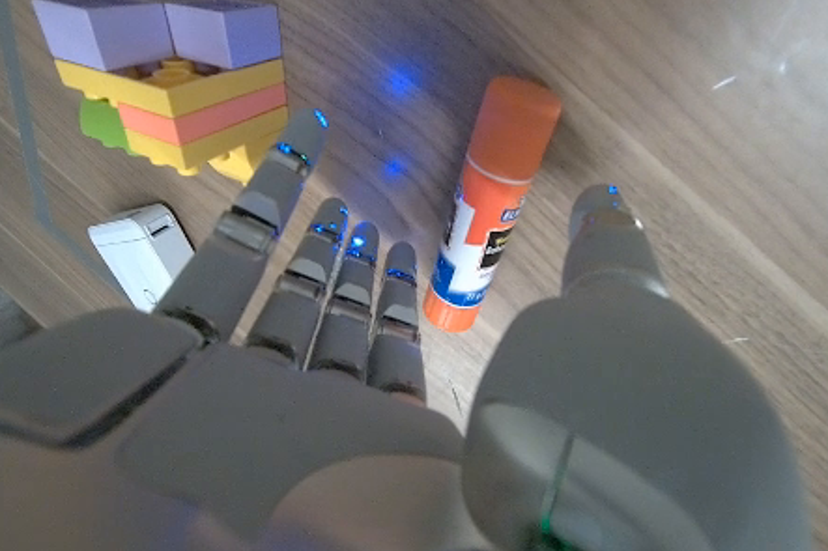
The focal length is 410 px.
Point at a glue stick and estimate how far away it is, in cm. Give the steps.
Position in the image: (479, 238)
Endpoints: (434, 325), (532, 81)
Apparent size = sqrt((532 - 434)^2 + (325 - 81)^2) = 263 px
Actual size ≈ 10.4 cm
Depth = focal length * actual size / apparent size = 410 * 10.4 / 263 = 16.2 cm
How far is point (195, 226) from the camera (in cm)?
29.2
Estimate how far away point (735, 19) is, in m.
0.121
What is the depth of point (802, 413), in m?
0.169
